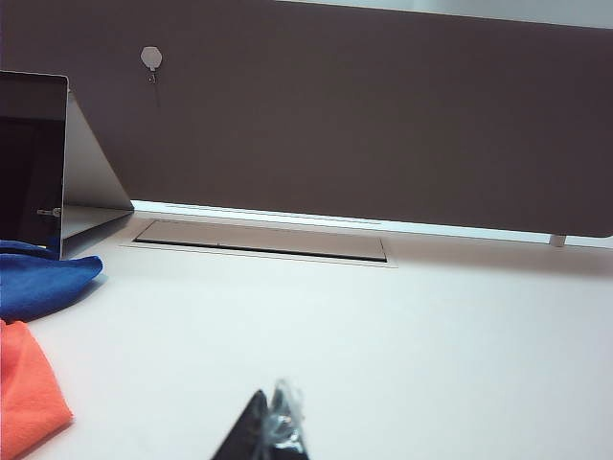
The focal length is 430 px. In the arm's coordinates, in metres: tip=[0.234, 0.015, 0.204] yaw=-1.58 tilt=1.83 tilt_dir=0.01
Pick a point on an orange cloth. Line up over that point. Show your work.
Orange cloth: pixel (33, 404)
Going straight down, the gripper lands: below the picture
Offset right in the picture: about -0.183 m
Offset up in the picture: about 0.176 m
Picture right, in the arm's axes = (cos(yaw), sin(yaw)) = (cos(-1.58), sin(-1.58)) = (-0.009, -1.000)
Picture up, in the arm's axes = (-sin(yaw), cos(yaw)) = (1.000, -0.009)
Move = offset right * picture right + offset up * picture up = -0.183 * (-0.009, -1.000) + 0.176 * (1.000, -0.009) = (0.178, 0.181) m
Goal = tip + move = (0.234, 0.015) + (0.178, 0.181) = (0.412, 0.196) m
Length of the move = sqrt(0.178^2 + 0.181^2) = 0.254 m
Lined up before moving (within 0.02 m)? 0.254 >= 0.02, so no
